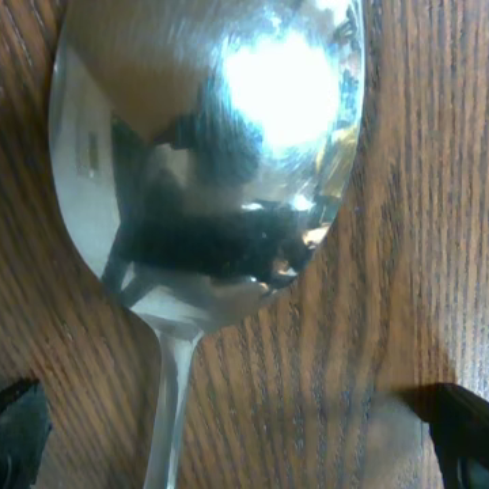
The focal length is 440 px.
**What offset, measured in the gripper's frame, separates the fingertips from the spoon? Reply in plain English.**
4 millimetres left, 65 millimetres up and 8 millimetres back from the fingertips.

